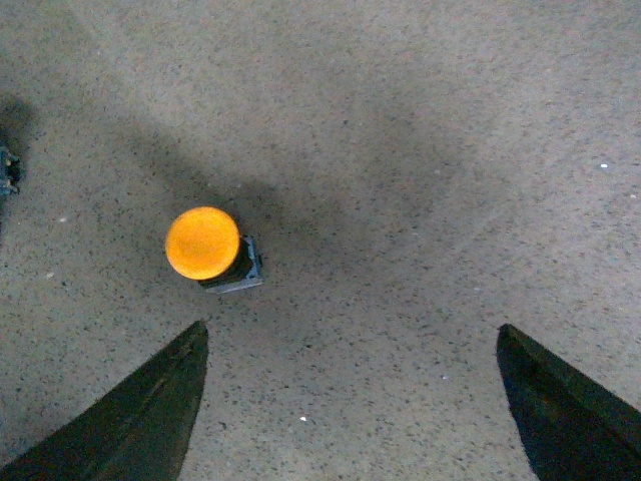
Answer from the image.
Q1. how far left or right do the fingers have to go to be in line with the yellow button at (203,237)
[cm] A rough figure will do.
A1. 7 cm left, roughly.

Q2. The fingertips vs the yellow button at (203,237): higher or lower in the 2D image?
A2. In the 2D image, the fingertips appear lower than the yellow button at (203,237).

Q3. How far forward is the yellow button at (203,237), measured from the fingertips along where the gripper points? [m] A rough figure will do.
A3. Still 0.09 m.

